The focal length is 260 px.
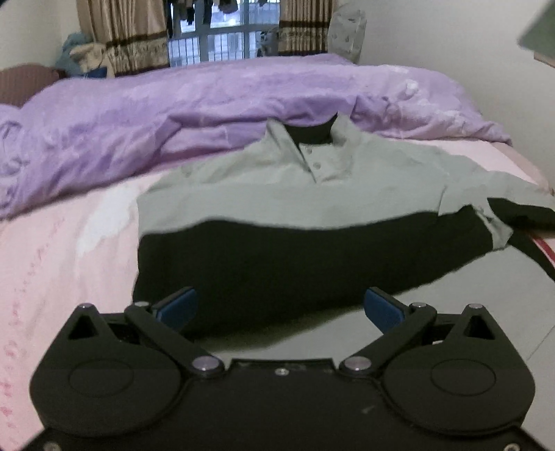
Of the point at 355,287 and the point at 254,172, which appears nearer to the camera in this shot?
the point at 355,287

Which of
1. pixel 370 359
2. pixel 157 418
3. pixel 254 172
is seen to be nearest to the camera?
pixel 157 418

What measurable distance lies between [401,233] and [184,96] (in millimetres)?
533

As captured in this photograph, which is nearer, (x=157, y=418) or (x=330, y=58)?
(x=157, y=418)

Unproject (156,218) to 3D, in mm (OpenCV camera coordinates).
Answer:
(-145, -10, 274)

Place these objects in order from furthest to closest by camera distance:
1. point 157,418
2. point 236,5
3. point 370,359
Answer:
point 236,5 → point 370,359 → point 157,418

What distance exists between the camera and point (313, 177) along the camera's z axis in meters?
0.345

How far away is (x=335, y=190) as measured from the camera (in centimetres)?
32.3

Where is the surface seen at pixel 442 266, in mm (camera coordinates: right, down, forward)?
(163, 41, 232)

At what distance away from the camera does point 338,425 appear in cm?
4.0

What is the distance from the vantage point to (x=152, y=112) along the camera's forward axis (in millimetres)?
480

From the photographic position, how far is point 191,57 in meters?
2.625

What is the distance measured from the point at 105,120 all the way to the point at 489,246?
29.56 inches

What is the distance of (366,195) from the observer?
0.317 m

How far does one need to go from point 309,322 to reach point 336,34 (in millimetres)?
2611

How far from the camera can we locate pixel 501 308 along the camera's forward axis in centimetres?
18.9

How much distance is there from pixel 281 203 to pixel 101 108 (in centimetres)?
55.8

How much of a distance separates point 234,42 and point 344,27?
1.567 meters

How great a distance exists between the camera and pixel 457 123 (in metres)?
0.504

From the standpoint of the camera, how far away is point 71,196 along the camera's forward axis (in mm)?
341

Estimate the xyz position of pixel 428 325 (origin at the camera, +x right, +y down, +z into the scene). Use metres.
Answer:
(0.051, 0.035, 0.078)

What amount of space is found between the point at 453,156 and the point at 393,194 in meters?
0.223
